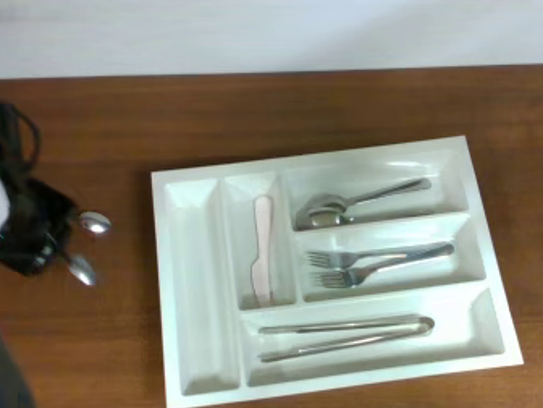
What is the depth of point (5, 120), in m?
0.755
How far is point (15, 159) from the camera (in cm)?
69.4
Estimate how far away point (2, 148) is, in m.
0.667
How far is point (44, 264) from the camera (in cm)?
83.2
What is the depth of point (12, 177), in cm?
67.9
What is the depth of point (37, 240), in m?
0.808
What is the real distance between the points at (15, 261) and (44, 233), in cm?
4.7
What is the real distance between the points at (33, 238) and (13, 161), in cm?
13.1
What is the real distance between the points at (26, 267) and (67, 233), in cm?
6.2
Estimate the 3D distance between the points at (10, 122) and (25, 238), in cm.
12.2
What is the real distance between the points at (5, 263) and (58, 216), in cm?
7.8
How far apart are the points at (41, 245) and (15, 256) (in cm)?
3.1
